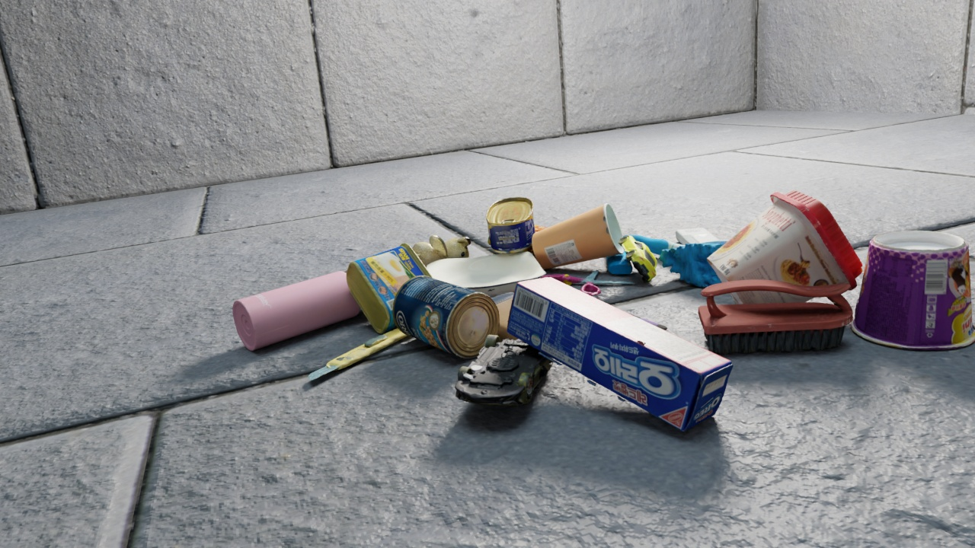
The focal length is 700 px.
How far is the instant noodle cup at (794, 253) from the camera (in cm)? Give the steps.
Edge pixels: (707, 257), (859, 257)
True size parallel to the image plane ~ 17.0 cm
Size in pixels = 859 - 707 = 152 px
Distance = focal length * true size / size in pixels = 700 * 17.0 / 152 = 78.3 cm
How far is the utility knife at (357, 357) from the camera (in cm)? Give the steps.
Edge pixels: (308, 378), (402, 332)
True size parallel to the image plane ~ 12.1 cm
Size in pixels = sqrt((402 - 308)**2 + (378 - 332)**2) = 105 px
Distance = focal length * true size / size in pixels = 700 * 12.1 / 105 = 80.7 cm
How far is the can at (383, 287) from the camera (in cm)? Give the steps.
Edge pixels: (353, 261), (393, 328)
True size parallel to the image plane ~ 10.0 cm
Size in pixels = sqrt((393 - 353)**2 + (328 - 261)**2) = 78 px
Distance = focal length * true size / size in pixels = 700 * 10.0 / 78 = 89.7 cm
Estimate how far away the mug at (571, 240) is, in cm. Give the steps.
Edge pixels: (536, 259), (619, 225)
True size parallel to the image plane ~ 13.4 cm
Size in pixels = sqrt((619 - 536)**2 + (259 - 225)**2) = 90 px
Distance = focal length * true size / size in pixels = 700 * 13.4 / 90 = 104.2 cm
